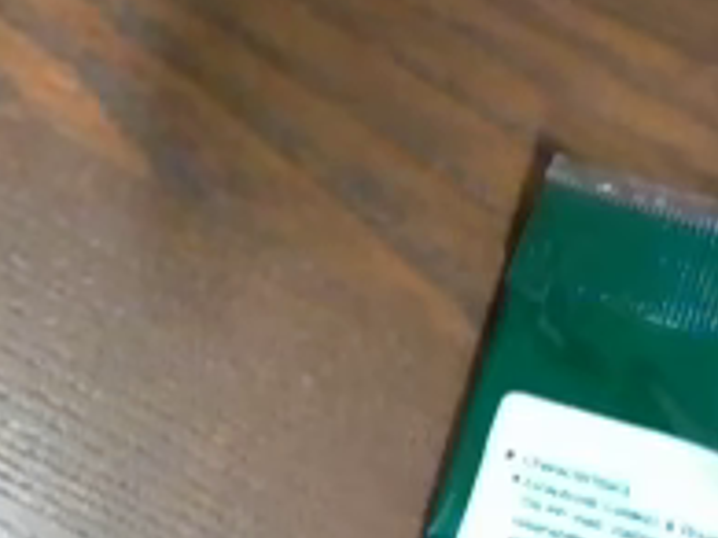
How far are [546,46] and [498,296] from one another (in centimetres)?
4.9

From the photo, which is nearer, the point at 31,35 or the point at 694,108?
the point at 31,35

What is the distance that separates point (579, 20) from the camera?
0.242 meters

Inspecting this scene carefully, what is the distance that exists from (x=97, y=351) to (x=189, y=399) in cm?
2.0

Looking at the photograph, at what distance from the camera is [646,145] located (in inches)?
9.64

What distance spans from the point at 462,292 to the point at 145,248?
0.062 m

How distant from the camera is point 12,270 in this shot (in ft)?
0.741

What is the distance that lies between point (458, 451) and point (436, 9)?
0.278ft

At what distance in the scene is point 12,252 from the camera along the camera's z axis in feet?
0.740

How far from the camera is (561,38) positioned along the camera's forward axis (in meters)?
0.242

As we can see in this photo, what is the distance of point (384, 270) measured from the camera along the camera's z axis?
23.7 centimetres

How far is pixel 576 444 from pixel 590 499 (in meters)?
0.010

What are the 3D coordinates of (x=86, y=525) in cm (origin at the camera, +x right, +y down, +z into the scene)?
(-5.3, 5.0, 23.0)

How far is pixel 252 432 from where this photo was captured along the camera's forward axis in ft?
0.768

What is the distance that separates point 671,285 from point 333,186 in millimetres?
65

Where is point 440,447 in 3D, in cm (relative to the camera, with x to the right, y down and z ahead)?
(1.4, 3.4, 24.0)

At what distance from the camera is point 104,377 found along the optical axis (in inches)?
9.03

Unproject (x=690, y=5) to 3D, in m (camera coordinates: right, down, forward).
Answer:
(0.062, -0.051, 0.245)

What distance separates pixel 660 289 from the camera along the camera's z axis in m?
0.240
